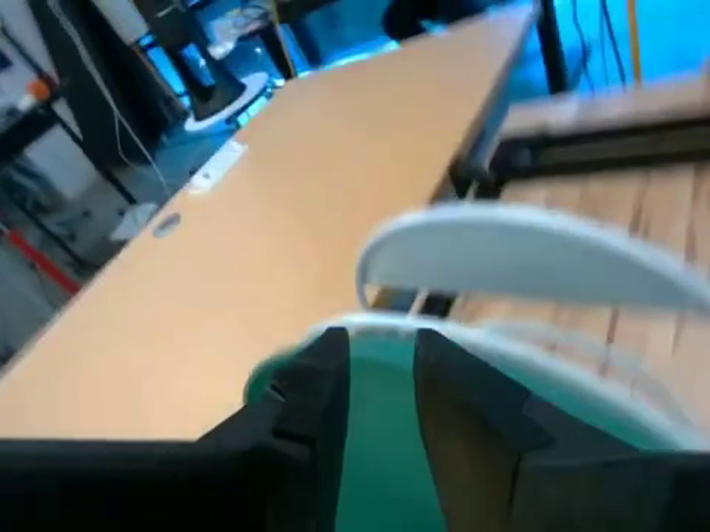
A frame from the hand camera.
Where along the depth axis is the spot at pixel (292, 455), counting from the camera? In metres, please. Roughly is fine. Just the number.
0.05

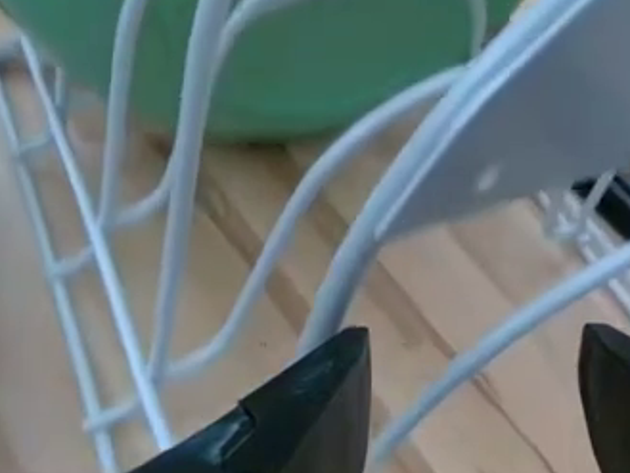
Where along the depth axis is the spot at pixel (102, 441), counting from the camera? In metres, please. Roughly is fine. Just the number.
0.24

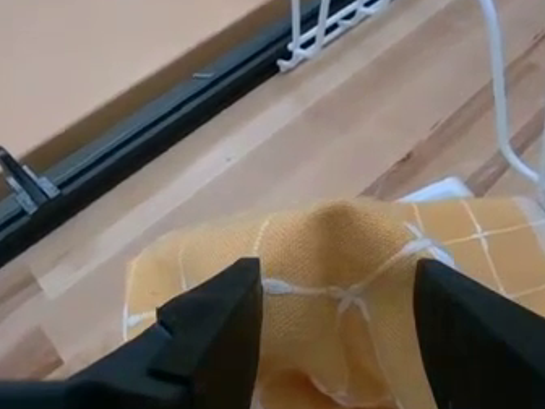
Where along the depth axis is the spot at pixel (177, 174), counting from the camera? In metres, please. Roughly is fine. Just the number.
0.38

